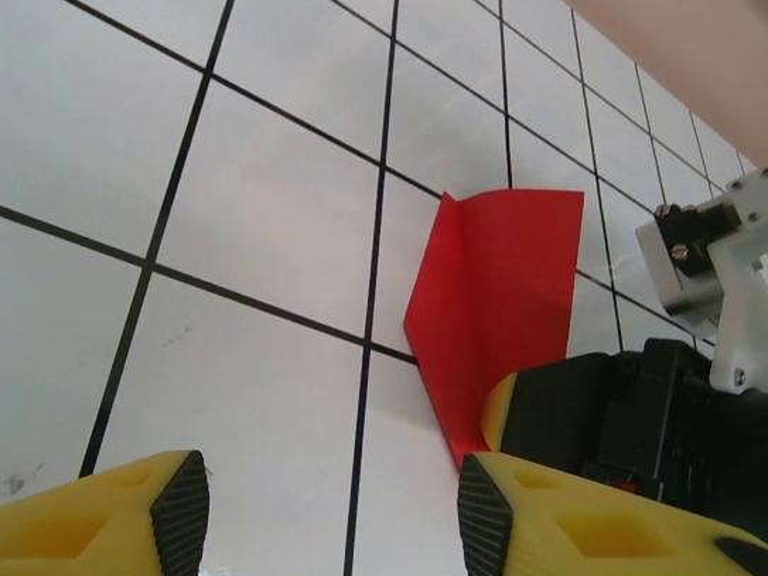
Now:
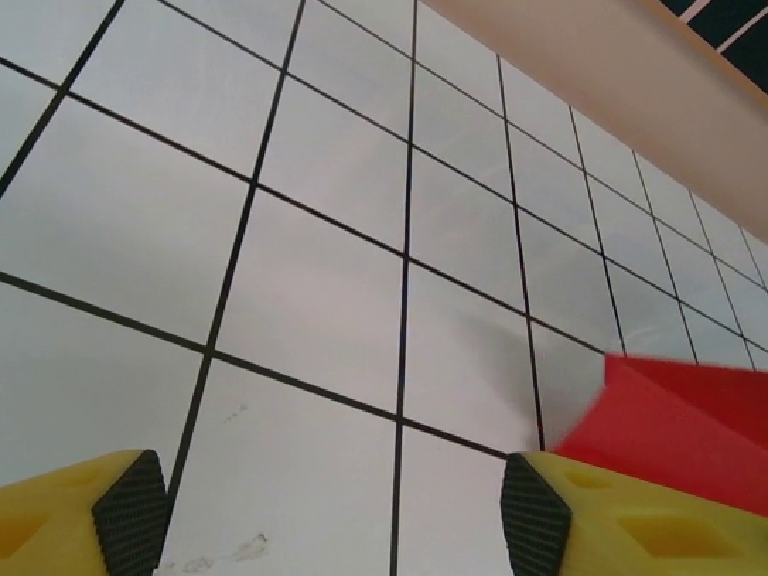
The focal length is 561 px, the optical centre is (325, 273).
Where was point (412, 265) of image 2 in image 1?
[389, 176]
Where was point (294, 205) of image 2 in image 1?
[255, 102]
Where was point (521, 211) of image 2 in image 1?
[512, 122]
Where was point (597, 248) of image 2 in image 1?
[590, 166]
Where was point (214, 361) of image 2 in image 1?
[154, 276]
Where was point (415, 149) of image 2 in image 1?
[398, 46]
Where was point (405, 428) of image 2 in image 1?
[372, 353]
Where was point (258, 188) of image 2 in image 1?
[212, 80]
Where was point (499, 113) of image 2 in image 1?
[495, 12]
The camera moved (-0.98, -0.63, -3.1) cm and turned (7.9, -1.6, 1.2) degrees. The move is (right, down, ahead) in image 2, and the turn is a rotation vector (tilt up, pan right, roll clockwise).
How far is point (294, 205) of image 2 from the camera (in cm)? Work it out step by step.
Match in image 1: (255, 102)
Lens distortion: small
Corrected for the turn = (255, 102) rotated by (-7.9, 1.6, -1.2) degrees = (270, 185)
Parallax in x = 270 - 294 = -24 px
Pixels from centre = 270 - 325 = -55 px
Depth = (focal length * move right - pixels from centre * move ahead) / parallax = (561 * (-0.98) - (-55) * (-3.1)) / (-24) = (-549.78 - 170.5) / (-24) = -720.28 / (-24) = 30.0 cm
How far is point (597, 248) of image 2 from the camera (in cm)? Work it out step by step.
Match in image 1: (590, 166)
Lens distortion: small
Corrected for the turn = (590, 166) rotated by (-7.9, 1.6, -1.2) degrees = (603, 238)
Parallax in y = 238 - 248 = -10 px
Pixels from centre = 238 - 273 = -35 px
Depth = (focal length * move down - pixels from centre * move ahead) / parallax = (561 * (-0.63) - (-35) * (-3.1)) / (-10) = (-353.43 - 108.5) / (-10) = -461.93 / (-10) = 46.2 cm
